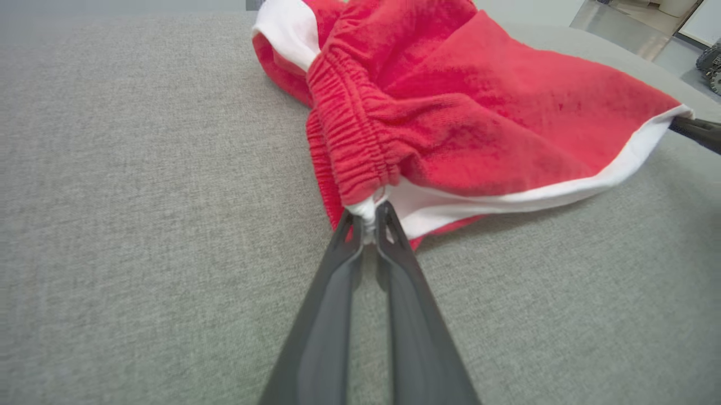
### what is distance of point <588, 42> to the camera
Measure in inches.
approximately 16.6 inches

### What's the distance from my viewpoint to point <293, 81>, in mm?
approximately 169 millimeters

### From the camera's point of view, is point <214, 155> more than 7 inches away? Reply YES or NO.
NO

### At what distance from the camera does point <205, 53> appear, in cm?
approximately 21.0 centimeters

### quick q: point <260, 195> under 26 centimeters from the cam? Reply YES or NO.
YES

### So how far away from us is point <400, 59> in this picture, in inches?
approximately 5.4 inches

